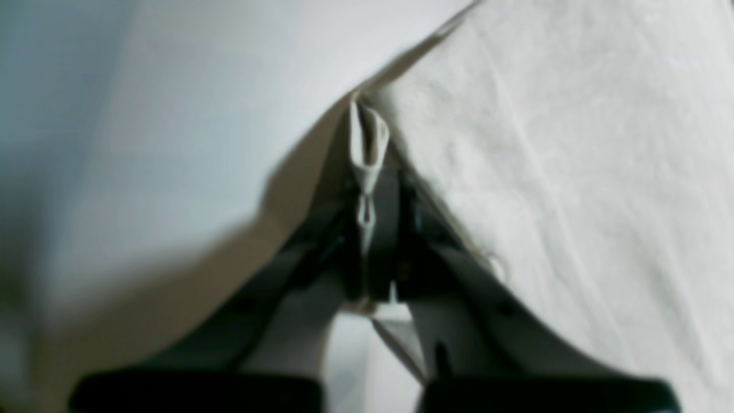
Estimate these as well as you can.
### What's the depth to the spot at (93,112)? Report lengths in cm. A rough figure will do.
12 cm.

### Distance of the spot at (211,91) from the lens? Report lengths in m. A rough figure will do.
0.13 m.

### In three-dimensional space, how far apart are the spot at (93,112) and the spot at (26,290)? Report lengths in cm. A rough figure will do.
7 cm.

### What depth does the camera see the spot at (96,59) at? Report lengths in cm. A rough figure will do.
12 cm.

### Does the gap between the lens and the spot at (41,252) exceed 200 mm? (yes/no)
No.

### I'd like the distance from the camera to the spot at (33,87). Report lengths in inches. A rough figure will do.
4 in.

